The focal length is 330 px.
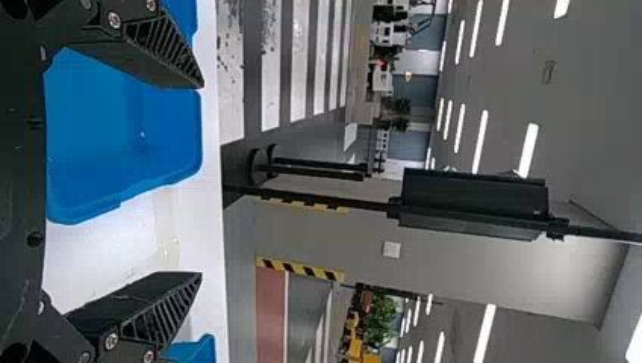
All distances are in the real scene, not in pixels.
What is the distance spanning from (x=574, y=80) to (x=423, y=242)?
91.07 inches

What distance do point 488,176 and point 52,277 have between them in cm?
178.8

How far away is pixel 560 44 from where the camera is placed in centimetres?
352.2

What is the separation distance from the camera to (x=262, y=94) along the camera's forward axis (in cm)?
269.5

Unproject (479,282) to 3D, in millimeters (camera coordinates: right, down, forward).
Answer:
(1204, 779, 2485)

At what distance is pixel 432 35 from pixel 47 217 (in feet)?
41.056

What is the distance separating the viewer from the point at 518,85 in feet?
15.077

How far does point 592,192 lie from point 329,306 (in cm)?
580.0

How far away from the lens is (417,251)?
2.542 metres

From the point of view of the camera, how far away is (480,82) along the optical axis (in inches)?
265.11

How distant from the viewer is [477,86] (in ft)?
22.505

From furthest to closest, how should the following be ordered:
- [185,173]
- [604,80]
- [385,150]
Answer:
1. [385,150]
2. [604,80]
3. [185,173]

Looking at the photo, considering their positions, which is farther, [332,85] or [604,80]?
[332,85]

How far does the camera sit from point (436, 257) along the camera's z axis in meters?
2.516

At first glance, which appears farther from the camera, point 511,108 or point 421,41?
point 421,41

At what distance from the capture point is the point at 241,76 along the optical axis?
7.541 ft

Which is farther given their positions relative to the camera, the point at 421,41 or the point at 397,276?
the point at 421,41

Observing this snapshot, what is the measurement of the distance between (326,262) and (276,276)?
1.037 meters

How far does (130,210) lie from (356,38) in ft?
22.971

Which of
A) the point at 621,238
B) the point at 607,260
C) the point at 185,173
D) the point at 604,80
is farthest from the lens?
the point at 604,80

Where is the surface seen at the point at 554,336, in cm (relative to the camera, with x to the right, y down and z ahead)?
(209.0, 140.4, 290.4)

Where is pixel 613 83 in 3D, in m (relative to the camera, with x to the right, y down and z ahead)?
(2.325, -0.768, 2.582)

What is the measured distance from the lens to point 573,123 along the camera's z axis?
308.5 centimetres
